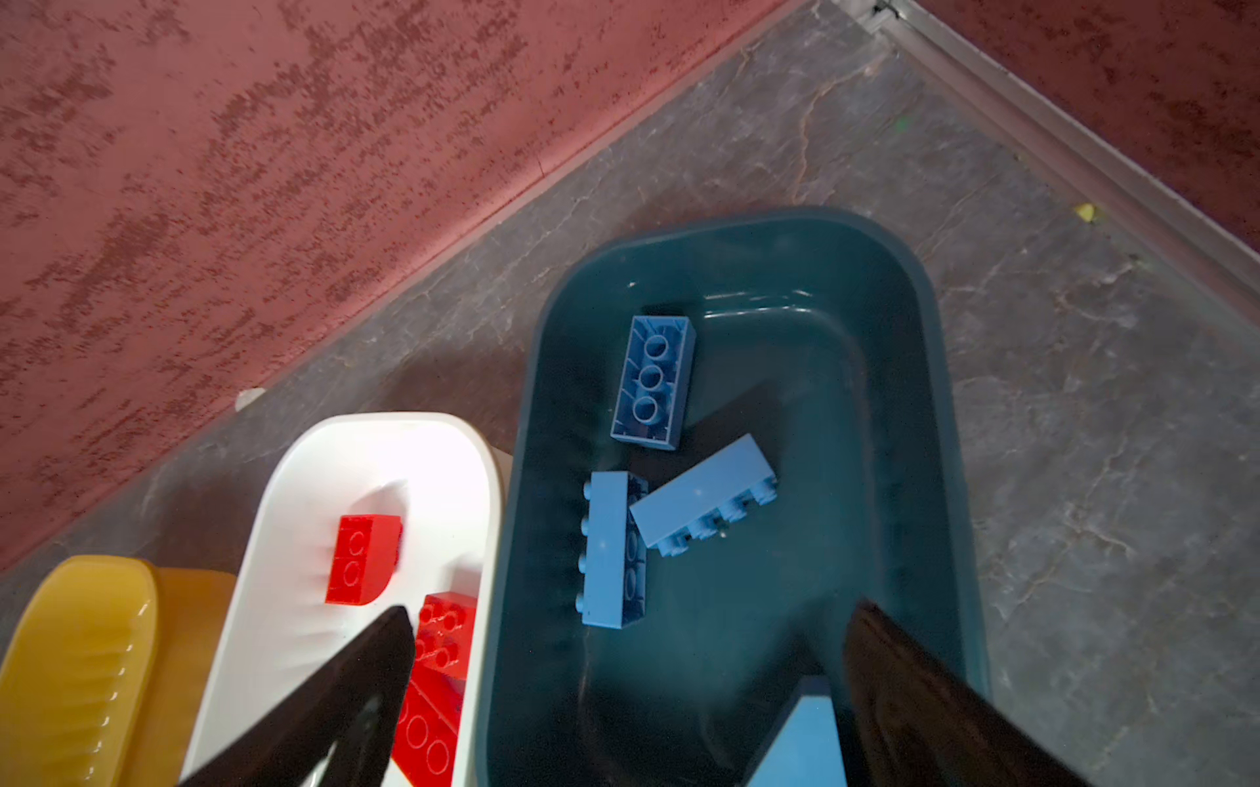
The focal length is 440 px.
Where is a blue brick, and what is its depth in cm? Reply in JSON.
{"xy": [614, 559], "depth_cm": 20.0}
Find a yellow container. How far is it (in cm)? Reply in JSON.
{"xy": [115, 637], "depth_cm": 34.1}
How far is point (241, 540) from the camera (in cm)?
34.6
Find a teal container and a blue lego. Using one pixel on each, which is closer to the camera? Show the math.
Teal container: at (650, 703), depth ≈ 20.5 cm
Blue lego: at (653, 372), depth ≈ 23.4 cm
Compare the depths: 20.5 < 23.4
Answer: teal container
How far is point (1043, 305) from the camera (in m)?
0.198
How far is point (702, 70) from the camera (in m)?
0.319
